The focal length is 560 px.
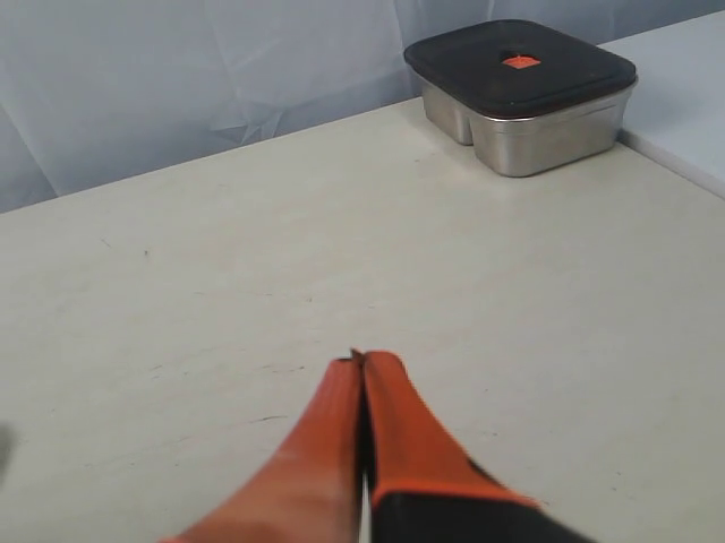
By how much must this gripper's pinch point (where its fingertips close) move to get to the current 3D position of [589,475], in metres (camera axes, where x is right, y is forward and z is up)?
(0.110, 0.154, -0.077)

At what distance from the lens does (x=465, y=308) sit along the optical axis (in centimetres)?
38.0

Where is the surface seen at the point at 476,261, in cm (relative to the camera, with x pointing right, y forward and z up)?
(8.6, 41.7, -1.0)

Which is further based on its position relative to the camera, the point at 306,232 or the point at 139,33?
the point at 139,33

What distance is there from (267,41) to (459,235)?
343 millimetres

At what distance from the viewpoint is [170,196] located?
58.7 cm

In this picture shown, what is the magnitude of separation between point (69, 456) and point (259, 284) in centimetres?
16.9

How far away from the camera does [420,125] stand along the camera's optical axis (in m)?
0.625

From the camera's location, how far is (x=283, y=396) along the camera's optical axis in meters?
0.345

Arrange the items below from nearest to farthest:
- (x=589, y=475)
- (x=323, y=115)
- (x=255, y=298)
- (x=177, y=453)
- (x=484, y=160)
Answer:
(x=589, y=475)
(x=177, y=453)
(x=255, y=298)
(x=484, y=160)
(x=323, y=115)

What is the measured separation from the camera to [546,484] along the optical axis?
27.4cm

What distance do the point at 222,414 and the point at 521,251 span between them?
0.785ft

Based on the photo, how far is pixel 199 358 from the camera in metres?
0.384

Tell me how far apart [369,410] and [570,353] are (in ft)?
0.886

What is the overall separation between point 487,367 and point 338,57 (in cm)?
45.0

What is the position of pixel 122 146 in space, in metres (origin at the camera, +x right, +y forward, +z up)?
(-0.280, 0.662, 0.120)

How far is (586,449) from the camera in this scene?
0.285 m

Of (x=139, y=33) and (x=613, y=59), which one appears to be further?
(x=139, y=33)

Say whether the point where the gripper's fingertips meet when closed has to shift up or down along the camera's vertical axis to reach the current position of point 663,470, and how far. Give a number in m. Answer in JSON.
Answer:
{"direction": "down", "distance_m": 0.073}

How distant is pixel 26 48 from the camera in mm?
583

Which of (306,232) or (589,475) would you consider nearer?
(589,475)

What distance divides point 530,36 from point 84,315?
0.492m

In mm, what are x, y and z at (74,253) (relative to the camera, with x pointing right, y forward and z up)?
(-267, 524, -5)

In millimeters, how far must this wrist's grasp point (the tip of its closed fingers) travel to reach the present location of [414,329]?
255

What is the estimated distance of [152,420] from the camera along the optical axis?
34.8 cm

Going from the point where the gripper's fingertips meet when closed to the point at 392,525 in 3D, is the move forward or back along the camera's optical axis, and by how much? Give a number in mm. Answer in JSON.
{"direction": "back", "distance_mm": 57}

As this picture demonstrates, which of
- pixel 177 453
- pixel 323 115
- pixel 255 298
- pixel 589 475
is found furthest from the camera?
pixel 323 115
